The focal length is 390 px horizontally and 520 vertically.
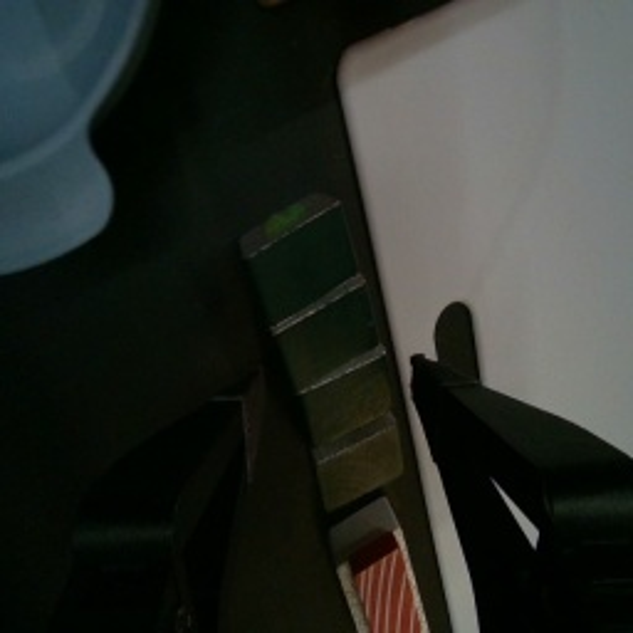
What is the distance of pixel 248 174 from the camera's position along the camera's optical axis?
0.142 meters

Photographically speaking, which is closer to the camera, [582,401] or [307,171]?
[307,171]

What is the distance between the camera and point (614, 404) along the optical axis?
0.205m

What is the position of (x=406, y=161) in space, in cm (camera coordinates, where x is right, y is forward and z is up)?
(3.5, 15.2, 4.7)

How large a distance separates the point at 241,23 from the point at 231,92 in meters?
0.017

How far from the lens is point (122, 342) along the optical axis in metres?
0.148

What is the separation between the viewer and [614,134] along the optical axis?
0.167 metres

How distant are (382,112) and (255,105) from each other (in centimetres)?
4.7

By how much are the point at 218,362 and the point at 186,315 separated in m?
0.019

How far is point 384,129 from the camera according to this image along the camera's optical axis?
148mm

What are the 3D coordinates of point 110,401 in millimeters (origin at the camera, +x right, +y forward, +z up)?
(-82, 152, -24)

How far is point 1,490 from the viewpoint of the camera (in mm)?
151

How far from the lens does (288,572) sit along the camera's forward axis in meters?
0.188

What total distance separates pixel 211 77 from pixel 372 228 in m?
0.072

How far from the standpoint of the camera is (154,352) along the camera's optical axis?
5.94 inches

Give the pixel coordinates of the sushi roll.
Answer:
(317, 310)

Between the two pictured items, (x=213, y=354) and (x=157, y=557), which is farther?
(x=213, y=354)

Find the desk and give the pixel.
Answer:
(223, 149)

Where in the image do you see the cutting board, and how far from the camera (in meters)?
[522, 174], 0.163 meters

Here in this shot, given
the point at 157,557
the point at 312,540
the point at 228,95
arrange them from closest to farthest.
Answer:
1. the point at 157,557
2. the point at 228,95
3. the point at 312,540
